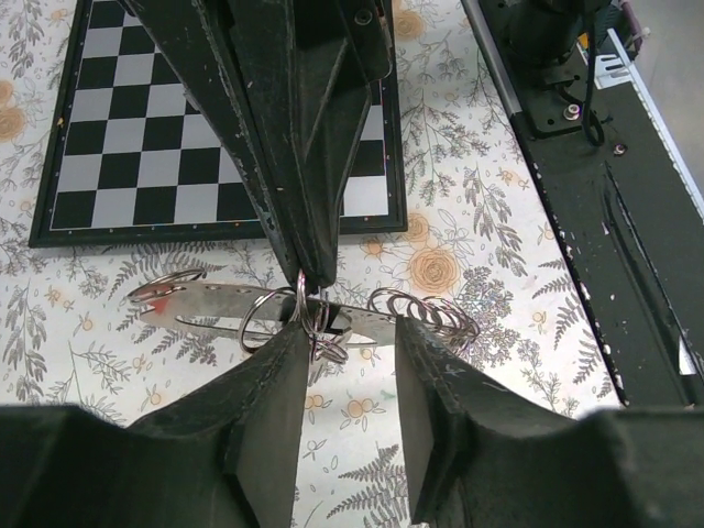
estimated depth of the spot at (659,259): 383mm
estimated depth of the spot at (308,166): 136mm
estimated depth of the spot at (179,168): 413mm
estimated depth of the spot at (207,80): 123mm
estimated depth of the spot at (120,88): 445mm
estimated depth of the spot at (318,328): 154mm
